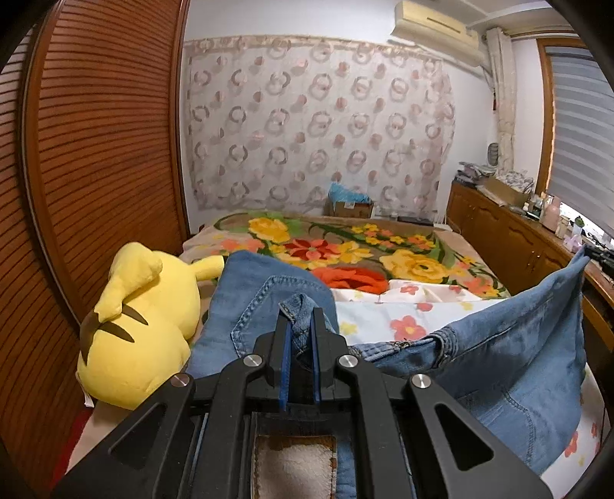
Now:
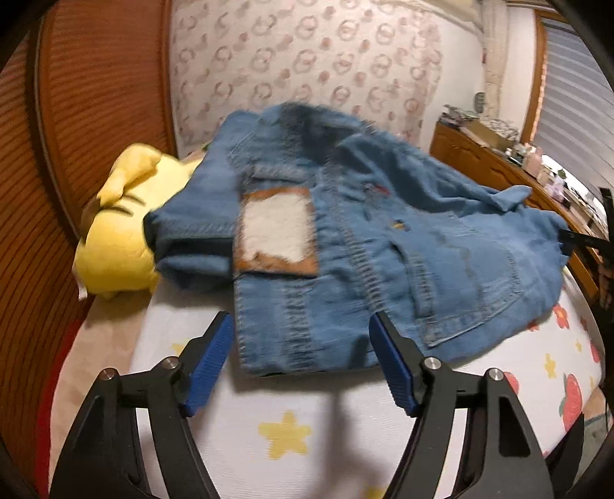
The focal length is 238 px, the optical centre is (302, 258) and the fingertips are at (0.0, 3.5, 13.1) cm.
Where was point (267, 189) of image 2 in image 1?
[283, 435]
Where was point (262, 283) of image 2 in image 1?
out of view
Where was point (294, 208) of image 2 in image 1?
[315, 463]
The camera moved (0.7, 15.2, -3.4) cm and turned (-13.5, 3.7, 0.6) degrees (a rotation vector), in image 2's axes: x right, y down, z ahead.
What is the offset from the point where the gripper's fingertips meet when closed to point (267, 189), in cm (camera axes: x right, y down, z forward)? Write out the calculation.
Same point in image 1: (283, 435)
Lens distortion: too large to triangulate
Depth ≈ 18.6 cm
Right of the camera ≈ -2.8 cm
Down from the camera ≈ -5.6 cm
Offset = (right, down, depth) − fingertips = (-2.8, -5.6, 18.6) − (0.0, 3.5, 13.1) = (-2.8, -9.1, 5.5) cm
Between the fingers? no
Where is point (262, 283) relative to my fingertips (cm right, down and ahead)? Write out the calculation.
Same point in image 1: out of view, so can't triangulate
Depth ≈ 14.5 cm
Right of the camera = (x − centre x) × depth ÷ focal length = (262 − 302) × 14.5 ÷ 238 = -2.4 cm
Down from the camera = (y − centre y) × depth ÷ focal length = (283 − 258) × 14.5 ÷ 238 = 1.5 cm
Offset = (right, down, depth) − fingertips = (-2.4, 1.5, 14.5) − (0.0, 3.5, 13.1) = (-2.4, -2.0, 1.4) cm
Between the fingers? no
